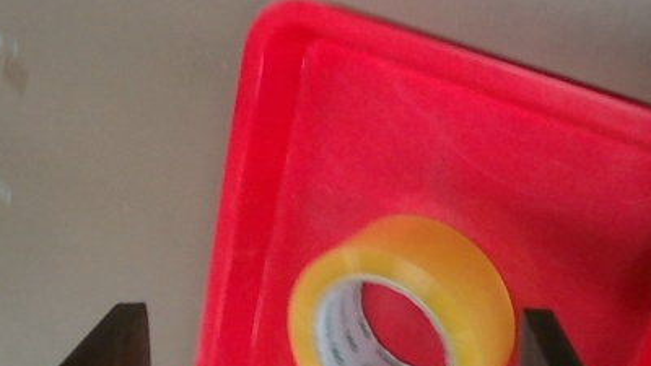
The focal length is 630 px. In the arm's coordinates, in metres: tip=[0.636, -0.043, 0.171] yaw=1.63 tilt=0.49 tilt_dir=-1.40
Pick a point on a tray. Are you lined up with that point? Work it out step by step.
Tray: pixel (559, 142)
Spot straight below the gripper: (519, 160)
Error right in the picture: about 0.020 m
Error up in the picture: about 0.012 m
Picture right, in the arm's axes = (cos(yaw), sin(yaw)) = (cos(1.63), sin(1.63)) = (-0.059, 0.998)
Picture up, in the arm's axes = (-sin(yaw), cos(yaw)) = (-0.998, -0.059)
Move = error right * picture right + error up * picture up = 0.020 * (-0.059, 0.998) + 0.012 * (-0.998, -0.059) = (-0.013, 0.019) m
Goal = tip + move = (0.636, -0.043) + (-0.013, 0.019) = (0.623, -0.024) m
Distance to move = sqrt((-0.013)^2 + 0.019^2) = 0.023 m
Lined up (within 0.02 m)? 0.023 >= 0.02, so no
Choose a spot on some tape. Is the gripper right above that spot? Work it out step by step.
Tape: pixel (404, 334)
Spot straight below the gripper: (519, 160)
Error right in the picture: about -0.066 m
Error up in the picture: about -0.113 m
Picture right, in the arm's axes = (cos(yaw), sin(yaw)) = (cos(1.63), sin(1.63)) = (-0.059, 0.998)
Picture up, in the arm's axes = (-sin(yaw), cos(yaw)) = (-0.998, -0.059)
Move = error right * picture right + error up * picture up = -0.066 * (-0.059, 0.998) + (-0.113) * (-0.998, -0.059) = (0.117, -0.059) m
Goal = tip + move = (0.636, -0.043) + (0.117, -0.059) = (0.753, -0.102) m
Distance to move = sqrt(0.117^2 + (-0.059)^2) = 0.131 m
Lined up (within 0.02 m)? 0.131 >= 0.02, so no
